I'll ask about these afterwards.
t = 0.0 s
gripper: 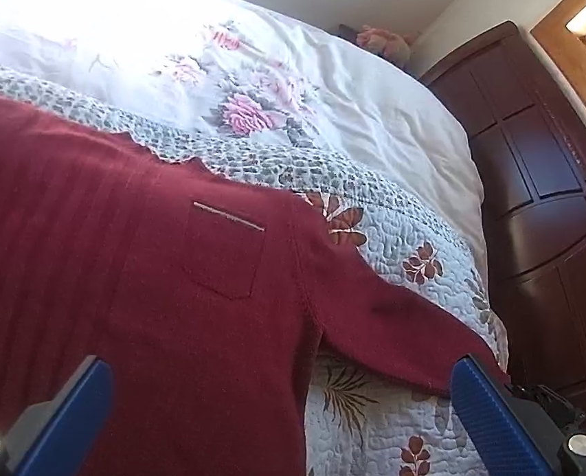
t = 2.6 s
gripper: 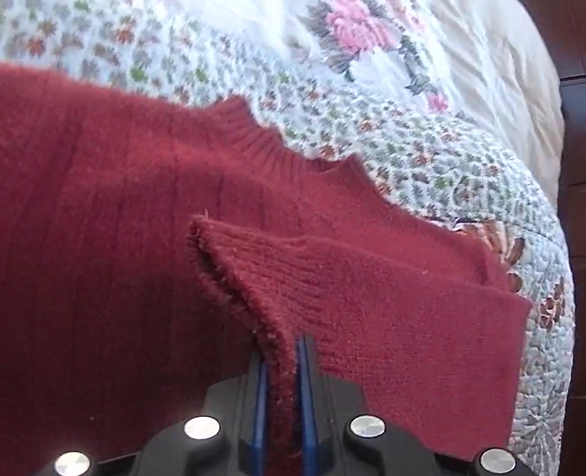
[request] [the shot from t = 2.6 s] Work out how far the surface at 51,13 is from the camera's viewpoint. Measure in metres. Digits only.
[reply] 0.195
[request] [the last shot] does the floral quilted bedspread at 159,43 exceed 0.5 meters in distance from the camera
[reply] no
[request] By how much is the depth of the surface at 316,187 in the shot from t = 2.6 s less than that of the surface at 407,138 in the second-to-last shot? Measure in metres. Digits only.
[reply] 0.797
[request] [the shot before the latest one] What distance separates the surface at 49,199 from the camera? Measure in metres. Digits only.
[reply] 0.353
